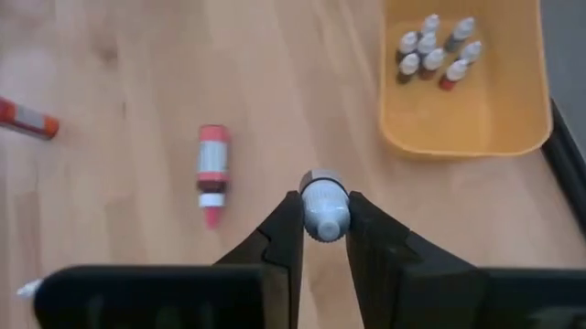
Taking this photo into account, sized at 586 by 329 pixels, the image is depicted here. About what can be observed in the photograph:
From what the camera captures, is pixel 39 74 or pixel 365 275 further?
pixel 39 74

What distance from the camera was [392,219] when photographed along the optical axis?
84 mm

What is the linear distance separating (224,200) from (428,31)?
30.5cm

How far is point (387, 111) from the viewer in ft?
1.174

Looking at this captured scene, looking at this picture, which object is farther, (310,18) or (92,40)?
(92,40)

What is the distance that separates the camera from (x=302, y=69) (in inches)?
15.25

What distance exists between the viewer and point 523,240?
12.14 inches

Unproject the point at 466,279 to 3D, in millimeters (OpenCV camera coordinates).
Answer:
(24, 16, 41)

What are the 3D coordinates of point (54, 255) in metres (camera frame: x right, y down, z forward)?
(-0.302, 0.118, 0.376)

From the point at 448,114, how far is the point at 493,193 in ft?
0.328

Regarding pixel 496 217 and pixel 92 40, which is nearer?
pixel 496 217

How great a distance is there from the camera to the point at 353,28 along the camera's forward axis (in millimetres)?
390

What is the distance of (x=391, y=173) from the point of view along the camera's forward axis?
0.343 m

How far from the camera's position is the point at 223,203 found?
36.1cm

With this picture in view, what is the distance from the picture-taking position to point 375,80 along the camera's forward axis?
1.215 feet

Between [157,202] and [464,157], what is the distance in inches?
13.80

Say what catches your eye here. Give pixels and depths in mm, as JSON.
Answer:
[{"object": "tiny bottle", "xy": [322, 205], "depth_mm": 92}]

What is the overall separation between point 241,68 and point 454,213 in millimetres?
316
